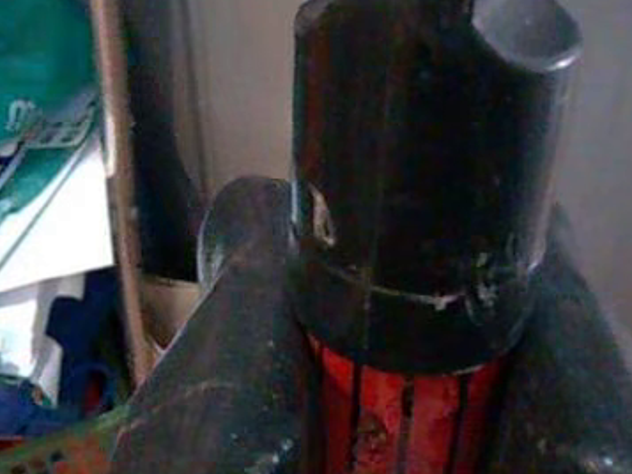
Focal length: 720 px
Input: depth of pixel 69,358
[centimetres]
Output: Its depth is about 64.2 centimeters.
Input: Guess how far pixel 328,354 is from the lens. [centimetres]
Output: Around 6.8 centimeters.
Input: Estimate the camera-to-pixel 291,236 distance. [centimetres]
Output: 6.8 centimeters, roughly.
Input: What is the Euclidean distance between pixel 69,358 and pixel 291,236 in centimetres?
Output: Looks like 62.1 centimeters.
